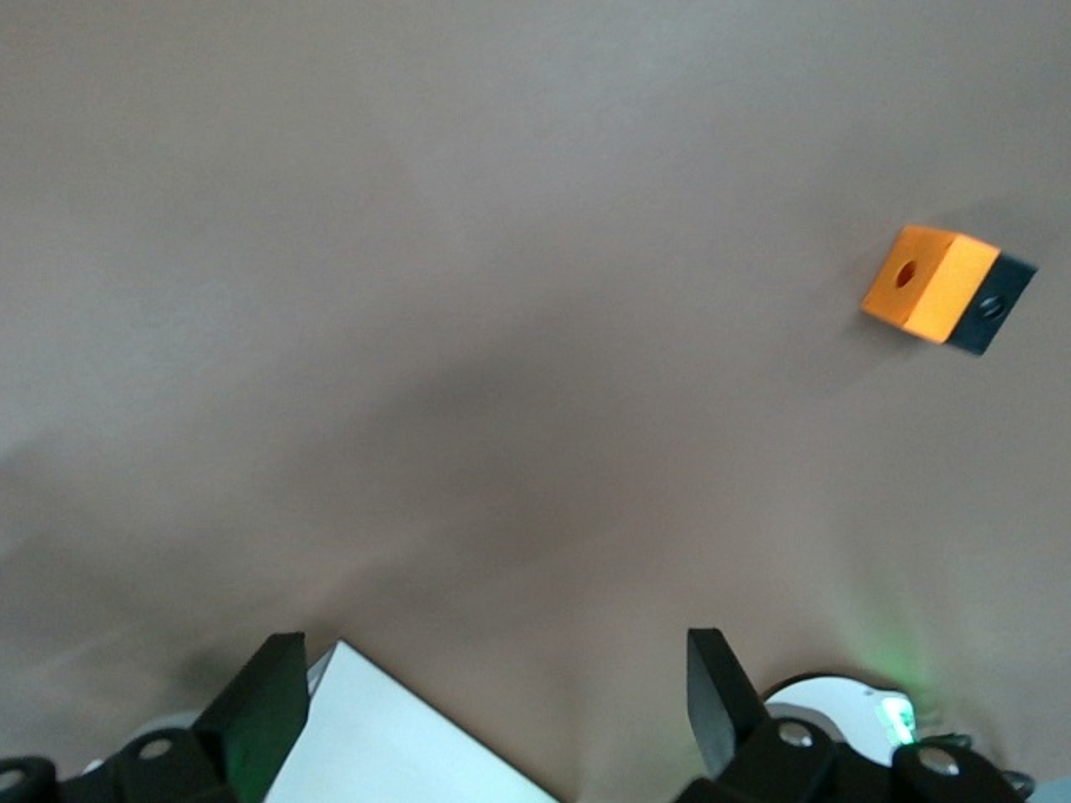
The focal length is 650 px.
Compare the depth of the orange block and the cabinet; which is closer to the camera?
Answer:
The orange block.
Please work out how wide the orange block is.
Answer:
Around 3.7 inches.
